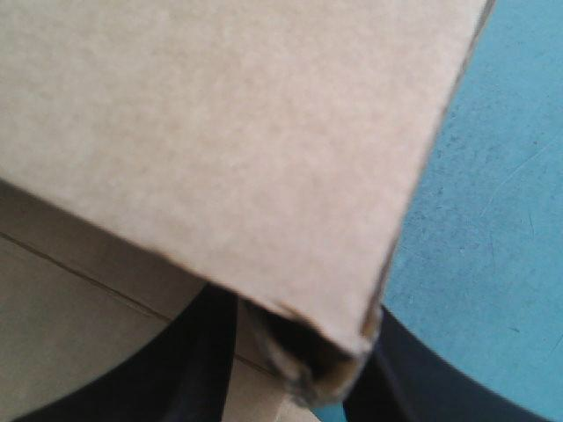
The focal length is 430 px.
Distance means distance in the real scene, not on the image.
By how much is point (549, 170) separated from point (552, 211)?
1.07 inches

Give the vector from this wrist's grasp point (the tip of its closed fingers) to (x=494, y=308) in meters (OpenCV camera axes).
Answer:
(0.115, 0.032, 0.116)

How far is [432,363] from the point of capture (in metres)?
0.079

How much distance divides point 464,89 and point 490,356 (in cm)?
16.9

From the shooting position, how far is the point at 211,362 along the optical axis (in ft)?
0.288

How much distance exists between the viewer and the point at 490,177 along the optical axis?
0.884ft

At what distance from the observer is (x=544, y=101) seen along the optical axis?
11.45 inches

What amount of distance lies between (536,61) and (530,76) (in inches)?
0.56

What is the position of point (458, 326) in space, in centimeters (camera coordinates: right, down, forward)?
(9.5, 7.3, 23.4)

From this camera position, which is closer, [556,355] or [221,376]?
[221,376]

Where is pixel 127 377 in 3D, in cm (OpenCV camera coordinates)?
(-2.5, 3.0, 7.1)

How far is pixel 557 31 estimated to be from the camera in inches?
12.38

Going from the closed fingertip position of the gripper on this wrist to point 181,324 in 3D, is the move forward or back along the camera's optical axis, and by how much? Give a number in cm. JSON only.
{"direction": "back", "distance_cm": 3.2}

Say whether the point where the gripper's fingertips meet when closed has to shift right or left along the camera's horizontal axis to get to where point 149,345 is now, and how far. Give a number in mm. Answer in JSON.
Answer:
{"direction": "left", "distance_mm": 26}

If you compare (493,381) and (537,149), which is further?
(537,149)

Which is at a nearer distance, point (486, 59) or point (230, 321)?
point (230, 321)

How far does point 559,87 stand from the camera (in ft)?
0.969

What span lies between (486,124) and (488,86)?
30 mm

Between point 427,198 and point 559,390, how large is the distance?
0.118m

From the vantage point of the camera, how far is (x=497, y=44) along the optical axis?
309mm

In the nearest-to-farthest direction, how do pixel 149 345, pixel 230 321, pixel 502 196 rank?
pixel 149 345, pixel 230 321, pixel 502 196

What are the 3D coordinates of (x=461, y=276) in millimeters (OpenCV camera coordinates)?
(101, 48, 245)

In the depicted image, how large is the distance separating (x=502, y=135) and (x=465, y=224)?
0.069 meters

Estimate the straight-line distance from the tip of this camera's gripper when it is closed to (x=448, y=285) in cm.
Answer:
15.3

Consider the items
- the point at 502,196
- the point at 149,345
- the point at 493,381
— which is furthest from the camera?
the point at 502,196

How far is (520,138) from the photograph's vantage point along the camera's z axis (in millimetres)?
280

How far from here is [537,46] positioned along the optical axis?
0.309m
